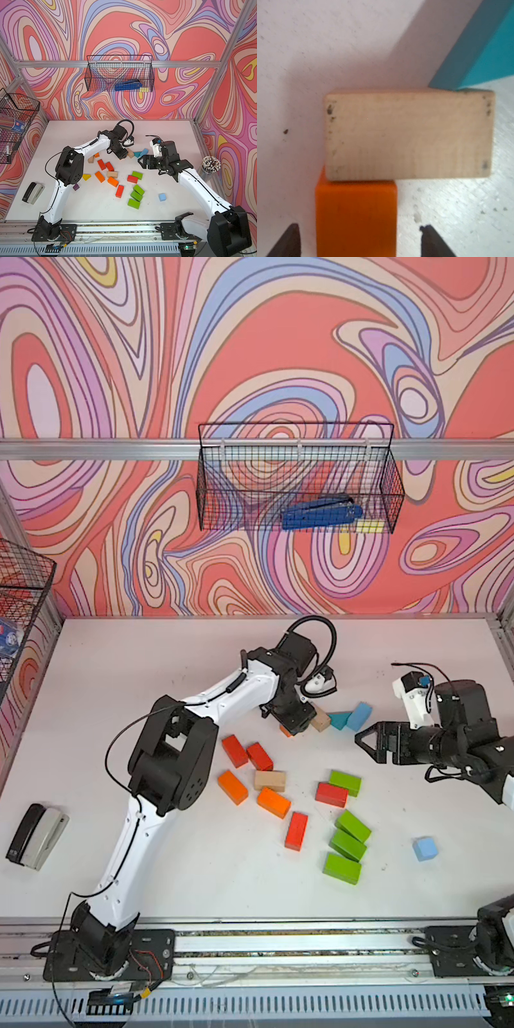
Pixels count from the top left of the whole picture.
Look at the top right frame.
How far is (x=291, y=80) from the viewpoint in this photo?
0.095 metres

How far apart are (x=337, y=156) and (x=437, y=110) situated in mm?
37

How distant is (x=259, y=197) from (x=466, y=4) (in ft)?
0.411

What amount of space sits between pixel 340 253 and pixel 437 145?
5.1cm

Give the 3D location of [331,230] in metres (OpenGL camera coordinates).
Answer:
(-0.020, -0.035, -0.083)

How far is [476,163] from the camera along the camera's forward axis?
0.279 ft

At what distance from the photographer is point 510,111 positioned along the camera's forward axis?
0.111 metres

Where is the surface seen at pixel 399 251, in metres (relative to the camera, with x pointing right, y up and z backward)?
(0.006, -0.058, -0.121)

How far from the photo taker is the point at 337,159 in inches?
3.11

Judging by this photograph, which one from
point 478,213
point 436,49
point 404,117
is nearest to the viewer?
point 404,117

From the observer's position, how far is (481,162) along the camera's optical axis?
0.280 feet

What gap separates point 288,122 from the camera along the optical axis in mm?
100

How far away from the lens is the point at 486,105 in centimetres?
8.0

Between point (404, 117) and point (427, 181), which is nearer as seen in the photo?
point (404, 117)

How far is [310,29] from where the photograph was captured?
91mm

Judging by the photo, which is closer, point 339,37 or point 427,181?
point 339,37
